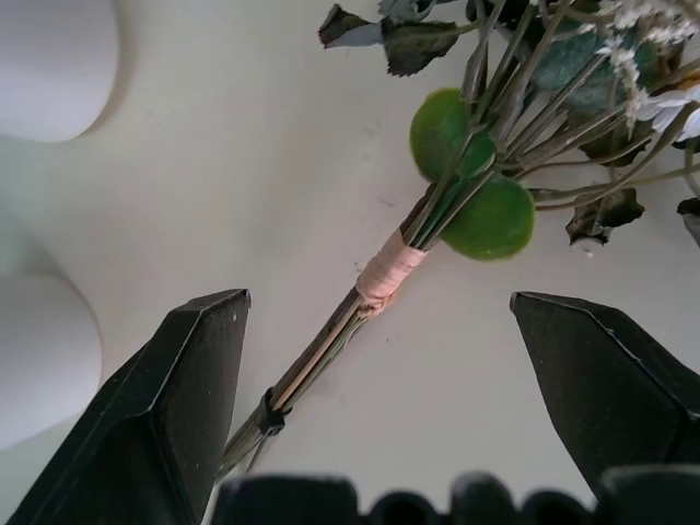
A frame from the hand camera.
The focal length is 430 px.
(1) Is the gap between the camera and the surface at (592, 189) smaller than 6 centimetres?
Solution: No.
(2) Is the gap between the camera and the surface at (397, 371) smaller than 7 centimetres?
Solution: No.
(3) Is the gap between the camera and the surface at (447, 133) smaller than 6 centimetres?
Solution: No.
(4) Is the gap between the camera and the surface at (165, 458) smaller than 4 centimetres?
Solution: No.
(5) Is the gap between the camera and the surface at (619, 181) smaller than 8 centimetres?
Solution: No.
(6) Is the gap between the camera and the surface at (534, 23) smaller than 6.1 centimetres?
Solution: No.
